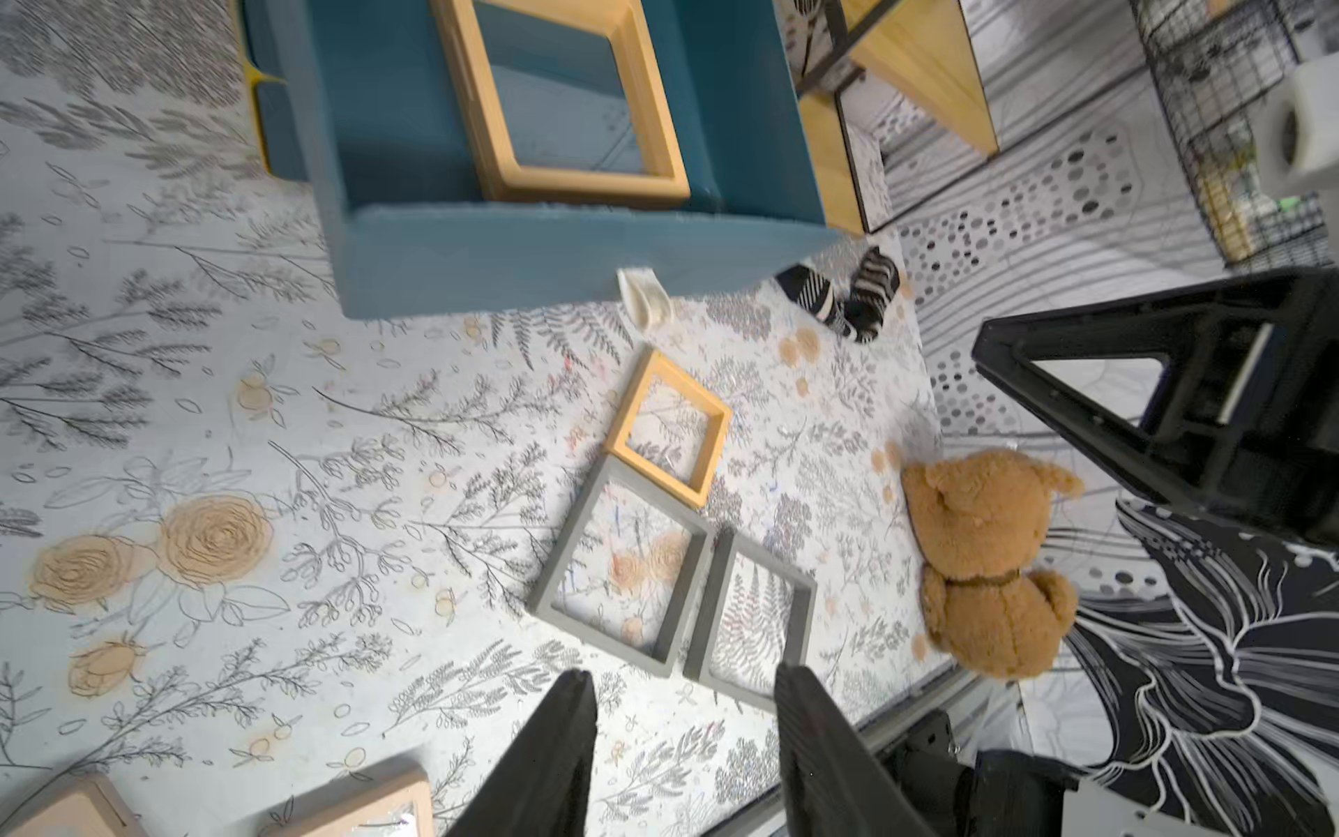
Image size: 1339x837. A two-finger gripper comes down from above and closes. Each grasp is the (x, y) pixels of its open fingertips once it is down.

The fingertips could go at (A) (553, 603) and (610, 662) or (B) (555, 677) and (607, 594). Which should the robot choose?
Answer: B

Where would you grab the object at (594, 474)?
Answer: [[559, 468], [614, 516]]

